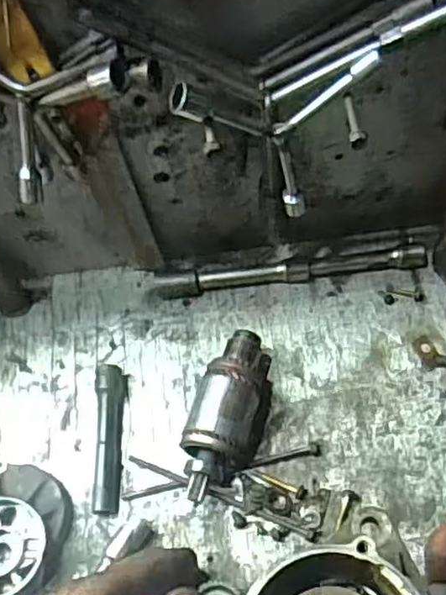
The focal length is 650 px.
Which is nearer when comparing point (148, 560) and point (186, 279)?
point (148, 560)

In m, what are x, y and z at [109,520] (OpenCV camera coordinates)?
(-0.094, 0.184, 0.530)

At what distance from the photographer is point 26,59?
0.44 metres

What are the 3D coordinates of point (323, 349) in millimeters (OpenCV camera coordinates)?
(92, 48, 595)

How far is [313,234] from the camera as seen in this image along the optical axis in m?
0.66

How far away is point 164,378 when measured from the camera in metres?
0.60

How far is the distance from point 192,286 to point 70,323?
0.12 meters

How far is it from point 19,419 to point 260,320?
235 millimetres

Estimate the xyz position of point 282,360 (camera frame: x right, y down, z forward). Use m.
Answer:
(0.054, 0.058, 0.592)

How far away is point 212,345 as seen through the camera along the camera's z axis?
0.61 metres

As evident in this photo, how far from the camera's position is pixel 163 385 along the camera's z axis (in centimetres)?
59.7

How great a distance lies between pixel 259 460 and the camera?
1.784 feet

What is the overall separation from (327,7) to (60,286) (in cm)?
36.5

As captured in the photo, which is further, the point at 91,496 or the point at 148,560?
the point at 91,496

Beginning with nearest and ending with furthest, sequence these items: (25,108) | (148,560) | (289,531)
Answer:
1. (148,560)
2. (25,108)
3. (289,531)

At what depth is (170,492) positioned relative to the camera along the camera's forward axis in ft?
1.77

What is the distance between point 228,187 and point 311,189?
0.250 feet

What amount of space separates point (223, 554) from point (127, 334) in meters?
0.23

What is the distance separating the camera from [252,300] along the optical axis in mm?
634

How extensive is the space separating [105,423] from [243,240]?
0.23m

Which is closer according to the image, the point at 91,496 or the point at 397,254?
the point at 91,496

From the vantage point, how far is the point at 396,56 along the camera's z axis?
19.15 inches

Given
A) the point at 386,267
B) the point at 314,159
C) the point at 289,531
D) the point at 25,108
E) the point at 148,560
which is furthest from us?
the point at 386,267
